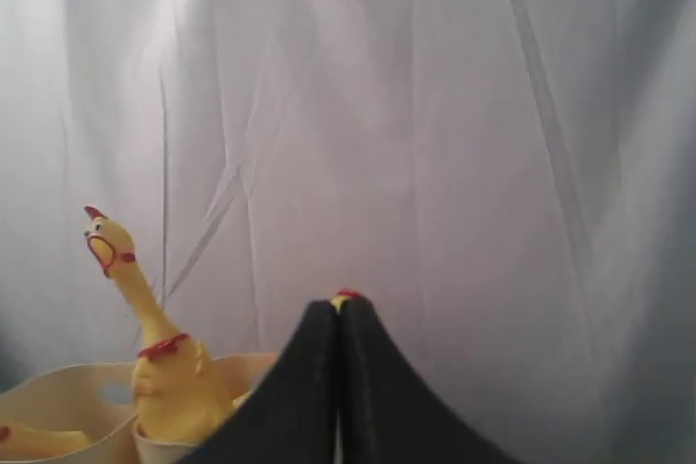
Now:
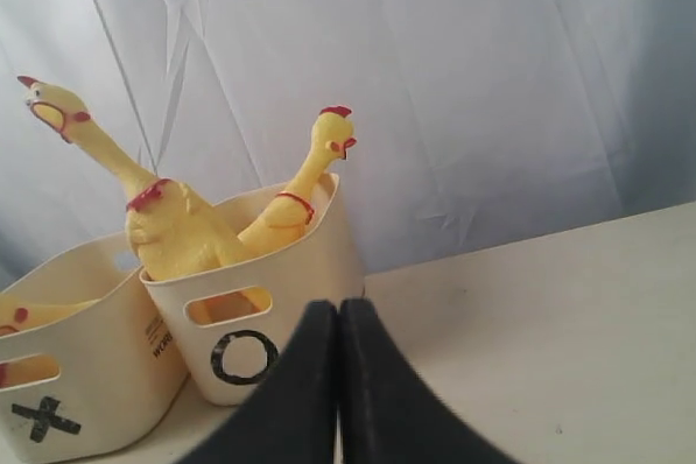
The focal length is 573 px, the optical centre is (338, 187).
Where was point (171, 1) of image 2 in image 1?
[230, 160]
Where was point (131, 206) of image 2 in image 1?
[145, 354]
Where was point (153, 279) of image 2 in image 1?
[145, 435]
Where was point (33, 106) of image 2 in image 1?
[90, 238]
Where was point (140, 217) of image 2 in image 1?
[150, 367]
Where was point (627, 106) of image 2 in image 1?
[627, 360]
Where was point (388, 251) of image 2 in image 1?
hidden
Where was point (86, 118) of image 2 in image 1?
[132, 259]
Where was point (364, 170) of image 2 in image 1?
hidden
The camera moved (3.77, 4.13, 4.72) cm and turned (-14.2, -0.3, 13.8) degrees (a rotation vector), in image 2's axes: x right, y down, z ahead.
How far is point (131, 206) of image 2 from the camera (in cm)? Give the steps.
Match in image 1: (145, 354)
Lens distortion: small
Corrected for the turn = (145, 354) rotated by (14.2, 0.3, -13.8) degrees = (184, 247)
Shift in x = 184 - 131 = 53 px
Pixels from centre = 184 - 338 = -154 px
Depth = (focal length × move right - pixels from centre × move ahead) / shift = (573 × 3.77 - (-154) × 4.72) / 53 = (2160.21 - (-726.88)) / 53 = 2887.09 / 53 = 54.5 cm
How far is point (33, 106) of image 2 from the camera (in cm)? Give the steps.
Match in image 1: (90, 238)
Lens distortion: small
Corrected for the turn = (90, 238) rotated by (14.2, 0.3, -13.8) degrees = (97, 154)
Shift in x = 97 - 33 = 64 px
Pixels from centre = 97 - 338 = -241 px
Depth = (focal length × move right - pixels from centre × move ahead) / shift = (573 × 3.77 - (-241) × 4.72) / 64 = (2160.21 - (-1137.52)) / 64 = 3297.73 / 64 = 51.5 cm
